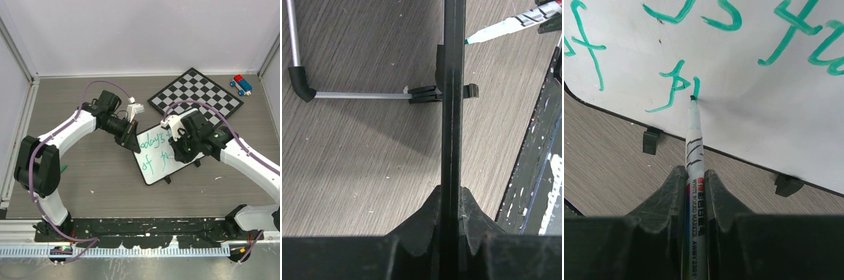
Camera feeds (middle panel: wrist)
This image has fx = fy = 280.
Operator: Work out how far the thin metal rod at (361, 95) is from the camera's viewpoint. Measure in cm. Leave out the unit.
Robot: 23.9
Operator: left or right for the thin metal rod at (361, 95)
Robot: left
